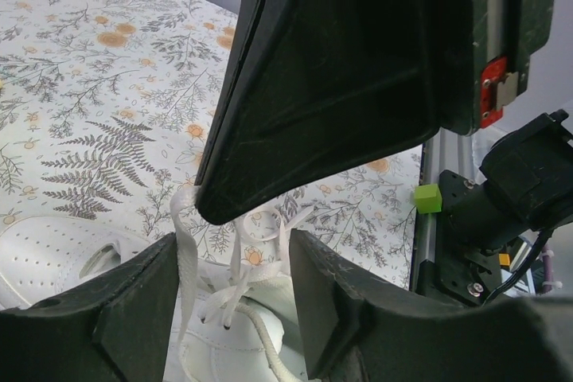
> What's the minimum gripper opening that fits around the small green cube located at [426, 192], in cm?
3.0
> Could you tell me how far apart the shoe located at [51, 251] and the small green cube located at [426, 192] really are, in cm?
40.0
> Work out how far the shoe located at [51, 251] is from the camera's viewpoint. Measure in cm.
21.5
